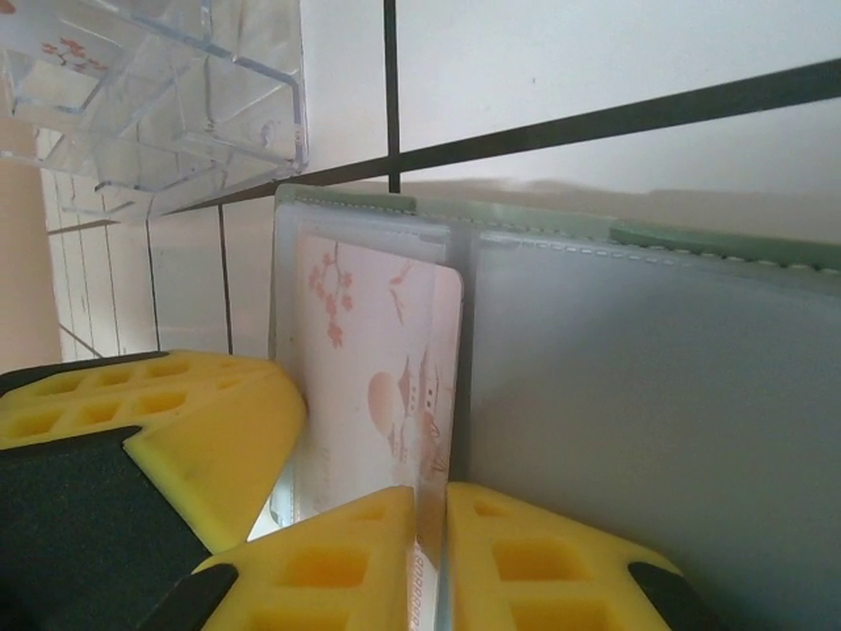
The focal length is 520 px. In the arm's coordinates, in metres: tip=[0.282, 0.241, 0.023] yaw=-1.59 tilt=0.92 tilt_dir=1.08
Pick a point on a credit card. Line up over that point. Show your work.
Credit card: pixel (381, 355)
Going straight down, the gripper lands at: (440, 508)
Error right in the picture ≈ -0.018 m
Error up in the picture ≈ 0.027 m
Picture right, in the arm's axes = (cos(yaw), sin(yaw)) = (cos(-1.59), sin(-1.59)) = (-0.019, -1.000)
Picture up, in the arm's axes = (-sin(yaw), cos(yaw)) = (1.000, -0.019)
Move = error right × picture right + error up × picture up = -0.018 × (-0.019, -1.000) + 0.027 × (1.000, -0.019) = (0.027, 0.017) m
Target = tip + move = (0.282, 0.241) + (0.027, 0.017) = (0.309, 0.258) m
Length of the move = √(0.027² + 0.017²) = 0.032 m
Lined up before moving (within 0.02 m)? 0.032 ≥ 0.02, so no
